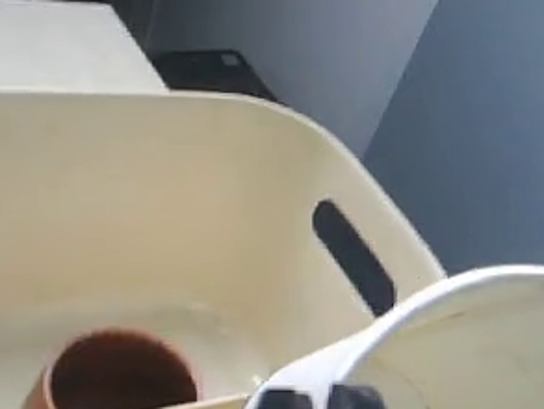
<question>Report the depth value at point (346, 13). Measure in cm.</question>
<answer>114.0</answer>
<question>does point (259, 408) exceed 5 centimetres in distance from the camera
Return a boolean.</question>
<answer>true</answer>
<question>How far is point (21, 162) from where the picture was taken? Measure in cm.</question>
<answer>43.3</answer>
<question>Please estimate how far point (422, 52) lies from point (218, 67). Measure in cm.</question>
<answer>27.2</answer>
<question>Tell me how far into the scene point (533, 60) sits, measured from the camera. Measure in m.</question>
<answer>0.835</answer>
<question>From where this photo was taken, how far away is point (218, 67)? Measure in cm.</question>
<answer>112.6</answer>
